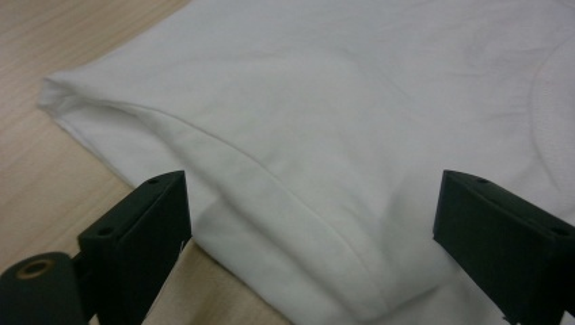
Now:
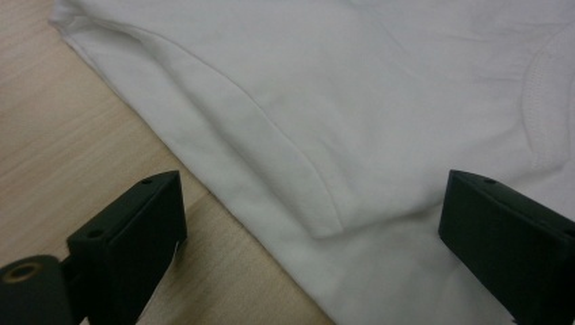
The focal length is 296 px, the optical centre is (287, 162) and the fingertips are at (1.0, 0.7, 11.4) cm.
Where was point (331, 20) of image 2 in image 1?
[330, 73]
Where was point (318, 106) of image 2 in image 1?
[332, 164]
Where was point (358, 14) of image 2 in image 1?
[357, 63]
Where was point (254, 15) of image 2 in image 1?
[251, 77]
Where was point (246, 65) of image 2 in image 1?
[253, 132]
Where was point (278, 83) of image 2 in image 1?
[289, 146]
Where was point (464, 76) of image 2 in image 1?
[470, 115]
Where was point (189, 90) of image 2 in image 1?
[198, 166]
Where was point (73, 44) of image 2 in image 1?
[66, 125]
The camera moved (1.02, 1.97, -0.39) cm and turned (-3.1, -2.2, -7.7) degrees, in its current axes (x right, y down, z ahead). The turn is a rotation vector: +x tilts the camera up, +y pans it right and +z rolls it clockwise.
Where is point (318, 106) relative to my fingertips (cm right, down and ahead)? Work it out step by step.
Match in image 1: (332, 164)
Lens distortion: small
Without the rotation = (332, 164) rotated by (3.1, 2.2, 7.7) degrees = (344, 155)
Parallax in y = 155 - 106 = 49 px
Pixels from centre = 155 - 162 = -7 px
Depth = (focal length * move down - pixels from centre * move ahead) / parallax = (296 * 1.97 - (-7) * (-0.39)) / 49 = (583.12 - 2.73) / 49 = 580.39 / 49 = 11.8 cm
Right of the camera = (x - centre x) * depth / focal length = (318 - 287) * 11.8 / 296 = 1.2 cm
Down from the camera = (y - centre y) * depth / focal length = (106 - 162) * 11.8 / 296 = -2.2 cm
Offset = (right, down, depth) - fingertips = (1.2, -2.2, 11.8) - (1.0, 0.7, 11.4) = (0.2, -2.9, 0.4) cm
Is that point where the fingertips would close? no
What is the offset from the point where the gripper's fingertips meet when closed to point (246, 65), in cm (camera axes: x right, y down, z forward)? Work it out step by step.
Match in image 1: (253, 132)
Lens distortion: small
Without the rotation = (253, 132) rotated by (3.1, 2.2, 7.7) degrees = (270, 112)
Parallax in y = 112 - 65 = 47 px
Pixels from centre = 112 - 162 = -50 px
Depth = (focal length * move down - pixels from centre * move ahead) / parallax = (296 * 1.97 - (-50) * (-0.39)) / 47 = (583.12 - 19.5) / 47 = 563.62 / 47 = 12.0 cm
Right of the camera = (x - centre x) * depth / focal length = (246 - 287) * 12.0 / 296 = -1.7 cm
Down from the camera = (y - centre y) * depth / focal length = (65 - 162) * 12.0 / 296 = -3.9 cm
Offset = (right, down, depth) - fingertips = (-1.7, -3.9, 12.0) - (1.0, 0.7, 11.4) = (-2.7, -4.6, 0.6) cm
Is that point where the fingertips would close? no
